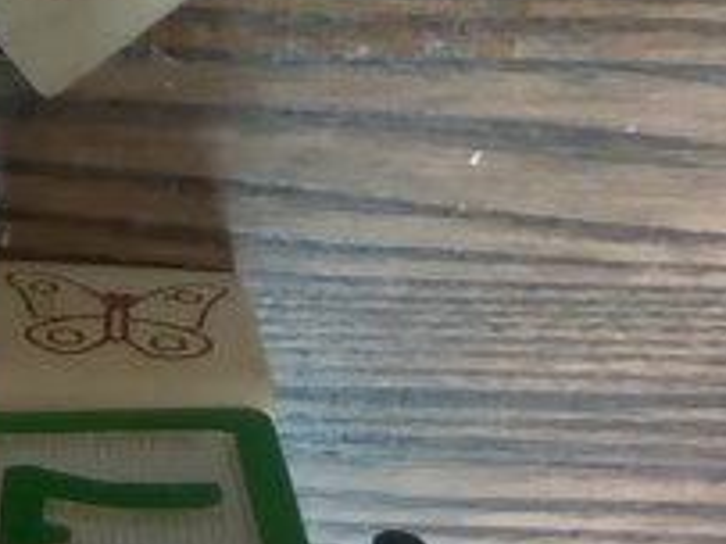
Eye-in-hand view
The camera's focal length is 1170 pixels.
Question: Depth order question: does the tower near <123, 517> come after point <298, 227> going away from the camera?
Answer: no

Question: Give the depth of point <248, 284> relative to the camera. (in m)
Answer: ~0.140 m

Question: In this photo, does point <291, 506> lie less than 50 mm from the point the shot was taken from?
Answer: no

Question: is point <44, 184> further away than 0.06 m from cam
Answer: yes

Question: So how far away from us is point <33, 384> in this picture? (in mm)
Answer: ~106 mm

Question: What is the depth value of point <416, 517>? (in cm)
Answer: ~15.9 cm

